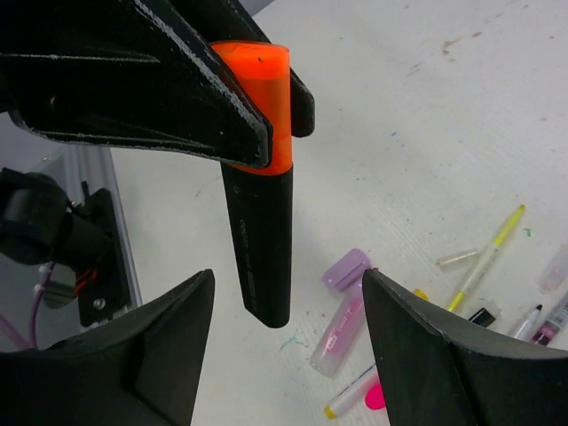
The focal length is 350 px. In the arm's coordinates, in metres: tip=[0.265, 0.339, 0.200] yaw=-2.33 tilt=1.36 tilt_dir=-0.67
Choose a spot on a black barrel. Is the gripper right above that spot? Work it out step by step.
Black barrel: at (262, 240)
Spot straight below the gripper: (287, 260)
Gap right in the image ≈ 0.008 m, ignoring height (the point only appears left of the landing spot because of the viewpoint)
Gap up in the image ≈ -0.007 m, ignoring height (the point only appears above the landing spot because of the viewpoint)
Image right, in the arm's axes = (cos(yaw), sin(yaw)) = (cos(-2.33), sin(-2.33)) = (-0.688, -0.725)
Image up, in the arm's axes = (-sin(yaw), cos(yaw)) = (0.725, -0.688)
Move = gap right × image right + gap up × image up = 0.008 × (-0.688, -0.725) + (-0.007) × (0.725, -0.688) = (-0.011, -0.001) m
Goal = tip + move = (0.265, 0.339) + (-0.011, -0.001) = (0.254, 0.338) m
Distance to move = √((-0.011)² + (-0.001)²) = 0.011 m
Lined up (within 0.02 m)? 0.011 < 0.02, so yes
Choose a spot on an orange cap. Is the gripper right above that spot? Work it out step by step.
Orange cap: at (264, 89)
Spot straight below the gripper: (287, 260)
Gap right in the image ≈ 0.027 m, ignoring height (the point only appears left of the landing spot because of the viewpoint)
Gap up in the image ≈ 0.014 m
Image right, in the arm's axes = (cos(yaw), sin(yaw)) = (cos(-2.33), sin(-2.33)) = (-0.688, -0.725)
Image up, in the arm's axes = (-sin(yaw), cos(yaw)) = (0.725, -0.688)
Move = gap right × image right + gap up × image up = 0.027 × (-0.688, -0.725) + 0.014 × (0.725, -0.688) = (-0.008, -0.029) m
Goal = tip + move = (0.265, 0.339) + (-0.008, -0.029) = (0.257, 0.310) m
Distance to move = √((-0.008)² + (-0.029)²) = 0.030 m
Lined up (within 0.02 m)? 0.030 ≥ 0.02, so no
